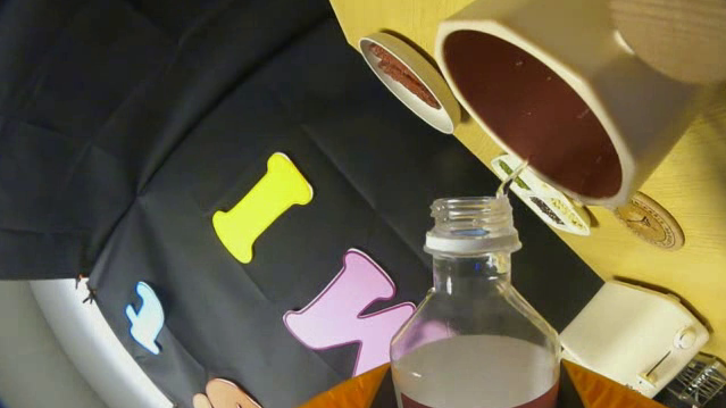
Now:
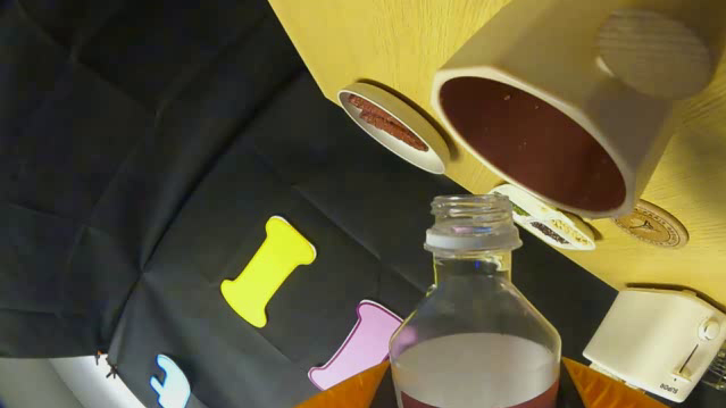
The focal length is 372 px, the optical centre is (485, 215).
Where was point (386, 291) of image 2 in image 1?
[376, 243]
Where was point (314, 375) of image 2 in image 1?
[290, 319]
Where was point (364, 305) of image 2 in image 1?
[351, 253]
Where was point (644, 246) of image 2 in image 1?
[638, 241]
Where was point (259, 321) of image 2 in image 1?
[245, 256]
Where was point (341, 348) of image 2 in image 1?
[321, 294]
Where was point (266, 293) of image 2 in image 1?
[256, 229]
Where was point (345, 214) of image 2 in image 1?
[349, 161]
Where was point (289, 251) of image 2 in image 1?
[286, 189]
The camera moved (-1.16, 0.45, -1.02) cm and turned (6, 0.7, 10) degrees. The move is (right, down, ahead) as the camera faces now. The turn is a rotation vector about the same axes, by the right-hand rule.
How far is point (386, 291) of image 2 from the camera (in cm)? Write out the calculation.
In image 1: (376, 243)
Lens distortion: too large to triangulate
Depth: about 76.0 cm
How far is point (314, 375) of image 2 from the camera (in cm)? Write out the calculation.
In image 1: (290, 319)
Lens distortion: too large to triangulate
Depth: about 72.3 cm
